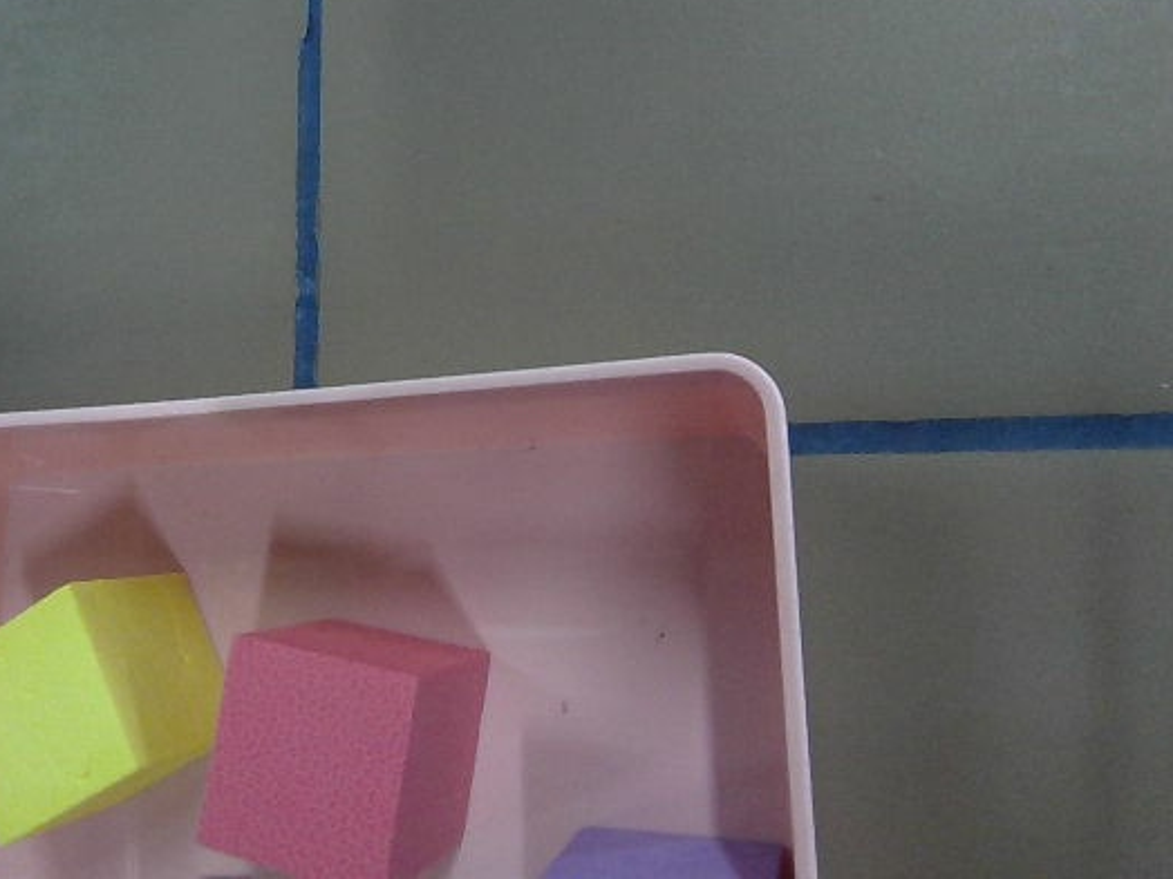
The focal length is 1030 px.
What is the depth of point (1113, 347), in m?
0.298
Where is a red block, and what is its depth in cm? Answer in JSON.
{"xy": [348, 734], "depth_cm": 29.1}
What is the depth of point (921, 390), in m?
0.314
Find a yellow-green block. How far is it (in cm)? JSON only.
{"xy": [83, 698], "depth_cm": 32.6}
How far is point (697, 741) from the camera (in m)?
0.319
